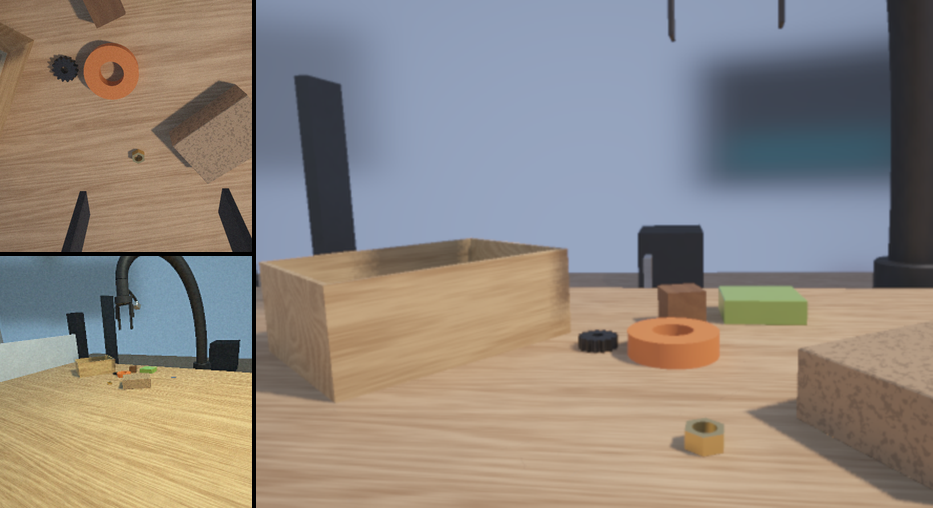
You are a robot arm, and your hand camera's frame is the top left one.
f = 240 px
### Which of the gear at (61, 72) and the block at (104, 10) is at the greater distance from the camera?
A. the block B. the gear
B

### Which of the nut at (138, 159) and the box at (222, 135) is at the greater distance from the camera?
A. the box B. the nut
B

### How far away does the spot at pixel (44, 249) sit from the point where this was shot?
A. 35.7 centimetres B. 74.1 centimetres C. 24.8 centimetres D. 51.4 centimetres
D

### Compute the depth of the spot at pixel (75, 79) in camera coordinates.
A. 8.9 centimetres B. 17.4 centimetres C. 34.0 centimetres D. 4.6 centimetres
C

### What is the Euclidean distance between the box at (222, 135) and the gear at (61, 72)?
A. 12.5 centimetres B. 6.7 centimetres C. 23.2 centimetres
C

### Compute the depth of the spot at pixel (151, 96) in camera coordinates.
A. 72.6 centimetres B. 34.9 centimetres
B

